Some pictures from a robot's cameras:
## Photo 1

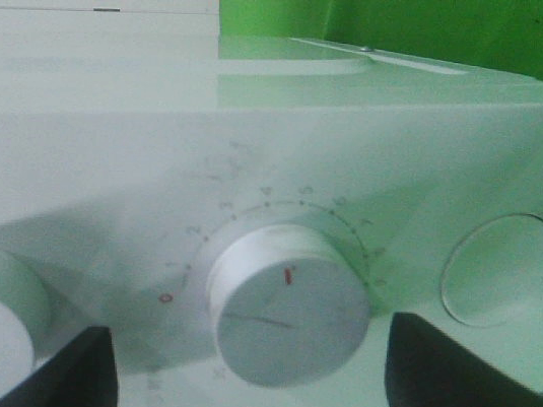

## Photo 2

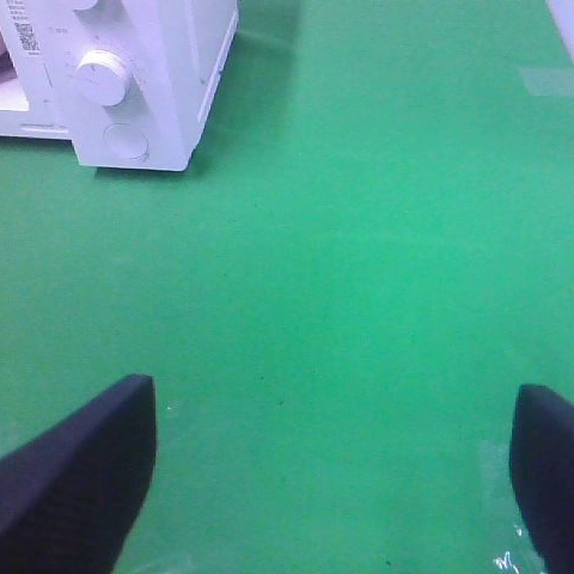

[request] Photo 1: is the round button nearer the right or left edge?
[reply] right
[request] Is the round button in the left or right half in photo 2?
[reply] left
